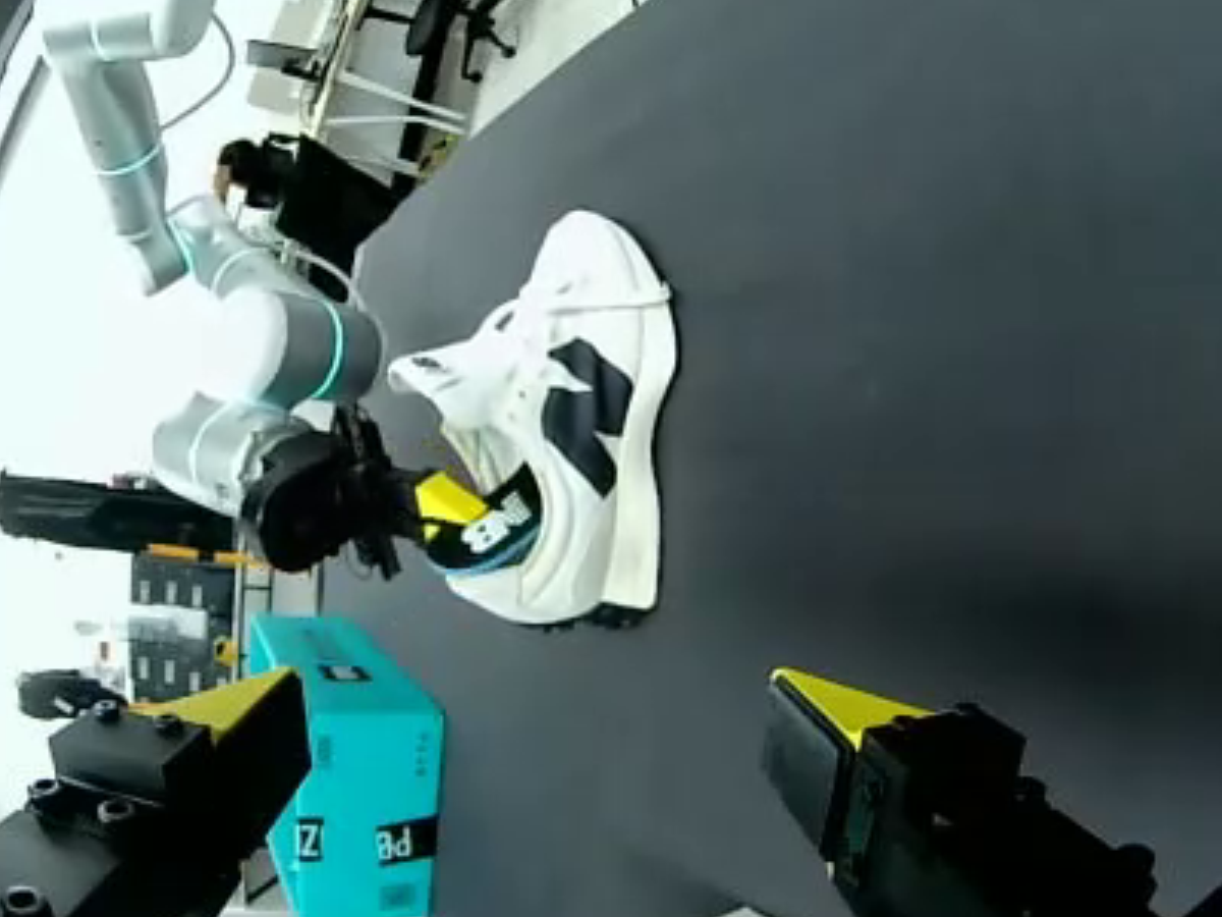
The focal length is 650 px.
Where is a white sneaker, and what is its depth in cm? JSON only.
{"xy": [548, 398], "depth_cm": 38.2}
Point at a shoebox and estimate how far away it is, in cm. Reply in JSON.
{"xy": [349, 842], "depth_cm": 55.9}
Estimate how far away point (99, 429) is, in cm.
274.3
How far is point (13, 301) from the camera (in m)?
2.495
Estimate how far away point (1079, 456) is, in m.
0.191
